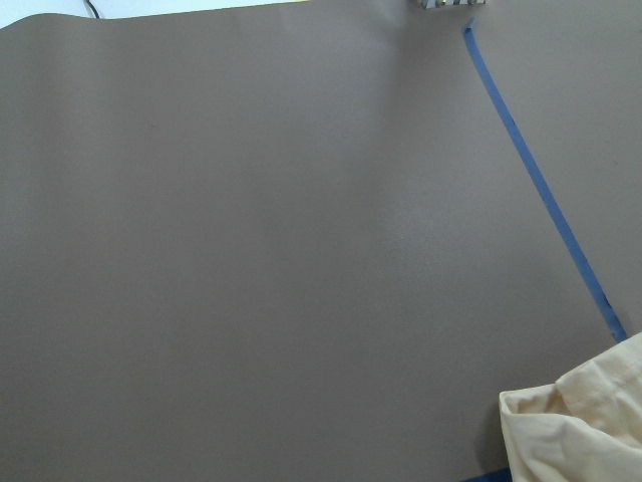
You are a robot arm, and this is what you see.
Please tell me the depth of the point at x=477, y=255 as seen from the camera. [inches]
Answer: 12.9 inches
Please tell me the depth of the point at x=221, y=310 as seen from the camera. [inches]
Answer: 11.6 inches
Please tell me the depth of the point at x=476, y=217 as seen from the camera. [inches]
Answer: 13.4 inches
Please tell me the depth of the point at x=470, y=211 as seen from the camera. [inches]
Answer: 13.5 inches
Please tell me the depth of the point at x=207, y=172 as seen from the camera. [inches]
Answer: 13.2 inches
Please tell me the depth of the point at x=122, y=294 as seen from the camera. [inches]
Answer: 11.5 inches
